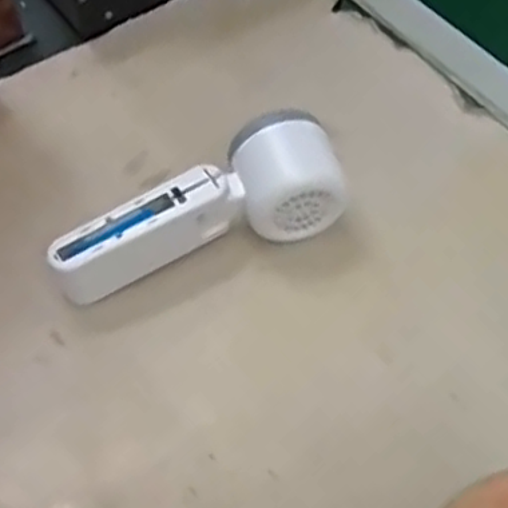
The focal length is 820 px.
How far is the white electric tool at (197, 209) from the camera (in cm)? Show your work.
Edge pixels: (60, 290), (334, 153)
Physical size across the line of sight ≈ 17.2 cm
Size in pixels = √((334 − 60)² + (290 − 153)²) = 306 px
Depth = focal length × physical size ÷ size in pixels = 820 × 17.2 ÷ 306 = 46.1 cm
